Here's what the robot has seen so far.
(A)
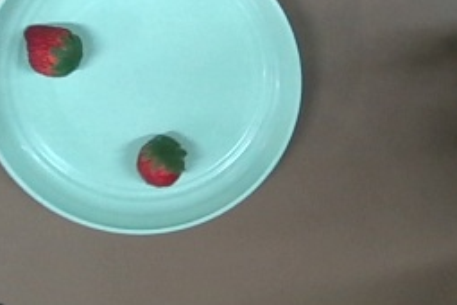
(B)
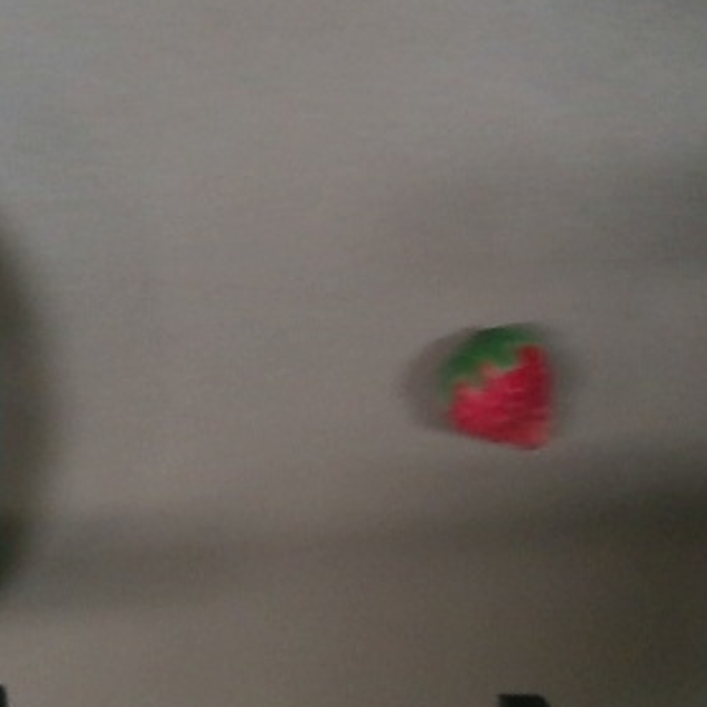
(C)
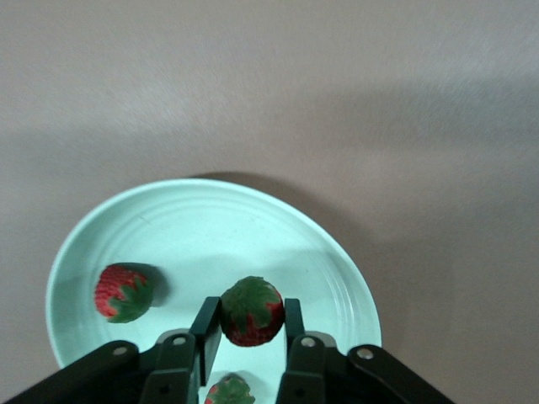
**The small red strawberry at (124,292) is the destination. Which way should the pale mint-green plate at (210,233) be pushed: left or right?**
left

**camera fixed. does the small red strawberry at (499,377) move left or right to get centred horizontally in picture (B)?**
left

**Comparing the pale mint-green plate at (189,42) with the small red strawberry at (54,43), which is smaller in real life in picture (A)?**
the small red strawberry

